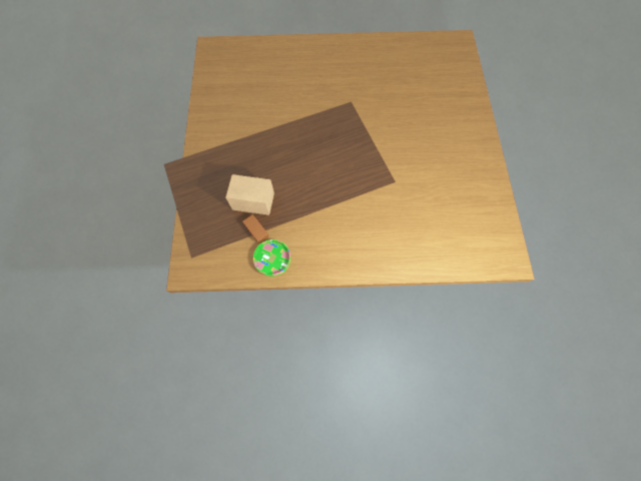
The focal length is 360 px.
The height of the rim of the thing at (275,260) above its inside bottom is 1.2 centimeters.
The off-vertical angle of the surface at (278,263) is 89 degrees.
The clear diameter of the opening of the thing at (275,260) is 8.6 centimeters.
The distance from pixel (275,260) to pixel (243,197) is 17.1 centimeters.
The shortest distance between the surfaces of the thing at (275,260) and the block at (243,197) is 7.5 centimeters.
